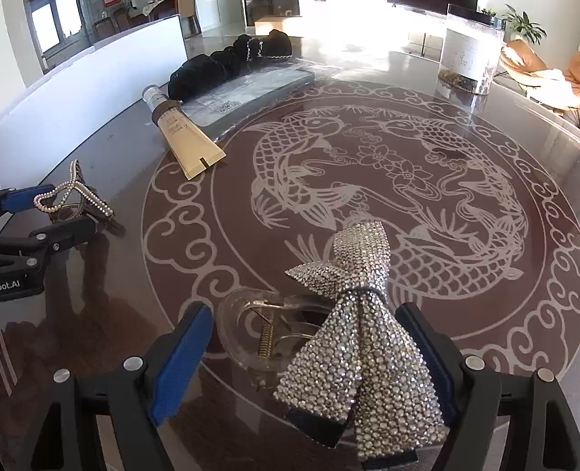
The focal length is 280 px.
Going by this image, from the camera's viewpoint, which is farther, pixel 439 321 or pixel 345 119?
pixel 345 119

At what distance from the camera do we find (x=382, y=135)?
0.695 feet

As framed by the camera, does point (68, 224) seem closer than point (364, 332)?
No

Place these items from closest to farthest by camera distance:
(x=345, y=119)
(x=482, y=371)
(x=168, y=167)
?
(x=482, y=371) < (x=168, y=167) < (x=345, y=119)

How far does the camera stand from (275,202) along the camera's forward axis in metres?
0.171

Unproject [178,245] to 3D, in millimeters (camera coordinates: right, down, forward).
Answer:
(-67, 6, 156)

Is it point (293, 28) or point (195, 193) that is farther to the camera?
point (293, 28)

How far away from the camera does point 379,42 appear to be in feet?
7.029

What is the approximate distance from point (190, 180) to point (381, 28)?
2884 millimetres

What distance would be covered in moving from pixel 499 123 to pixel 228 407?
365mm

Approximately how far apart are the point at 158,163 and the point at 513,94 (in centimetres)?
52.2

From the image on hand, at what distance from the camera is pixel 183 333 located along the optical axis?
0.087 m

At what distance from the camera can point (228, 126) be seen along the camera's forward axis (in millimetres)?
231

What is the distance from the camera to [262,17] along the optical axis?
2.579 m

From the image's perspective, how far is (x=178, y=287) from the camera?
139 mm

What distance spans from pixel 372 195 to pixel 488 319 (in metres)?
0.103

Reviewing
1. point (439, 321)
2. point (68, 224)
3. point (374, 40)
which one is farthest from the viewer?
point (374, 40)

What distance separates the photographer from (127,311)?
0.429 feet

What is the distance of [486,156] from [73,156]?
44.8cm

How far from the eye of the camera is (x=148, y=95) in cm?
24.0

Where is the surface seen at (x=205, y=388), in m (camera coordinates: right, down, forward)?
(-0.039, 0.068, 0.106)

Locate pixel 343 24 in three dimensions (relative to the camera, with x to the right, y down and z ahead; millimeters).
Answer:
(528, -2183, 2207)

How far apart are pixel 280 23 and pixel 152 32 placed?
2.753m
